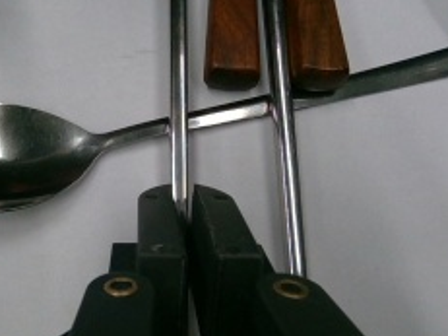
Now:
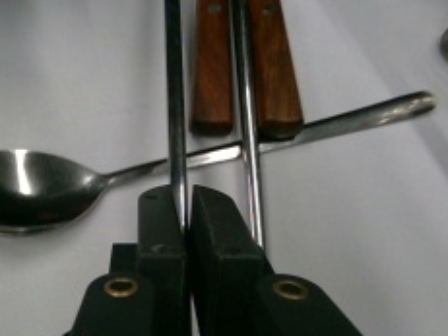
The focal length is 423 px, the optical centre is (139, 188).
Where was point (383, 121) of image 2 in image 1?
[442, 73]
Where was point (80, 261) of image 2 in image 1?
[69, 243]
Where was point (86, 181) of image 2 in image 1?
[76, 143]
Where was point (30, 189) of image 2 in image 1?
[4, 152]
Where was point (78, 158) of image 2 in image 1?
[66, 113]
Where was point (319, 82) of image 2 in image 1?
[362, 25]
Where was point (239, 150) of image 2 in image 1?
[267, 107]
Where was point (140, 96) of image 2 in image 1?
[144, 38]
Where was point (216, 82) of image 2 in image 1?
[239, 21]
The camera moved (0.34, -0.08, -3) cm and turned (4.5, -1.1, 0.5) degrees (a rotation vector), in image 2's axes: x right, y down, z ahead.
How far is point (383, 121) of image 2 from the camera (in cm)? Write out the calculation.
Same point in image 1: (442, 73)
Lens distortion: small
Without the rotation = (442, 73) rotated by (-4.5, 1.1, -0.5) degrees = (448, 104)
Shift in x = 448 - 383 = 65 px
Pixels from centre = 448 - 139 = 309 px
Depth = (focal length * move right - pixels from centre * move ahead) / shift = (423 * 0.34 - 309 * (-3)) / 65 = (143.82 - (-927)) / 65 = 1070.82 / 65 = 16.5 cm
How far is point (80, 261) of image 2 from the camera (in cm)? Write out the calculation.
Same point in image 1: (69, 243)
Lens distortion: small
Without the rotation = (69, 243) rotated by (-4.5, 1.1, -0.5) degrees = (77, 278)
Shift in y = 278 - 261 = 17 px
Pixels from centre = 278 - 188 = 90 px
Depth = (focal length * move down - pixels from centre * move ahead) / shift = (423 * (-0.08) - 90 * (-3)) / 17 = (-33.84 - (-270)) / 17 = 236.16 / 17 = 13.9 cm
